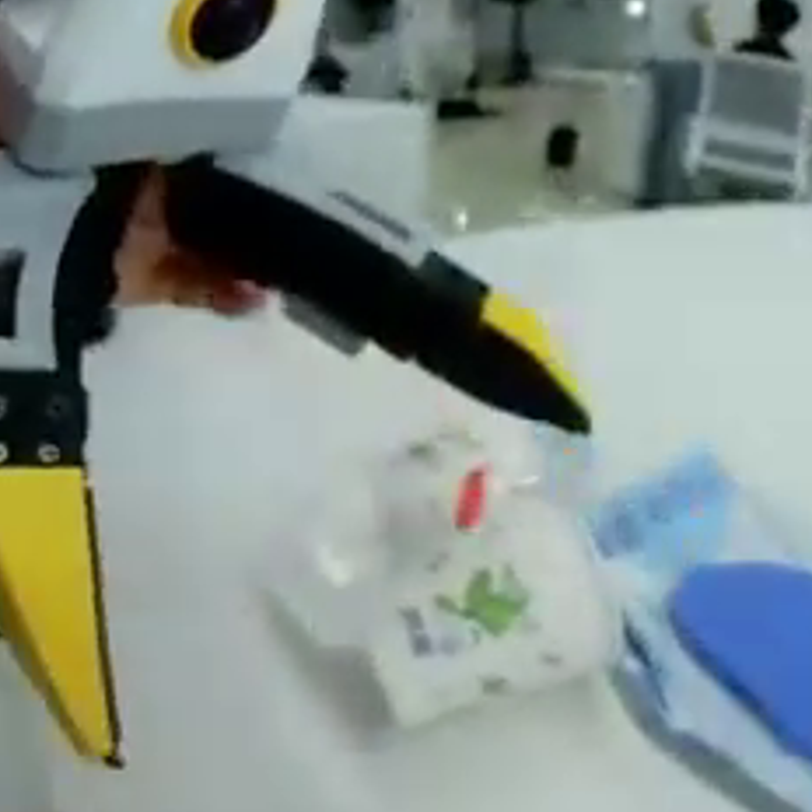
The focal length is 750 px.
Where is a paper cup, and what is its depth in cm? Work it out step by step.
Pixel: (505, 617)
Edges: (370, 647), (599, 571)
Apparent span = sqrt((599 - 370)**2 + (647 - 571)**2) = 241 px
Actual span ~ 8.1 cm
Depth = focal length * actual span / apparent span = 750 * 8.1 / 241 = 25.2 cm
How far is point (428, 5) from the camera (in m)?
4.521
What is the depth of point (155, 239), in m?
0.187
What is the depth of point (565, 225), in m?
0.833
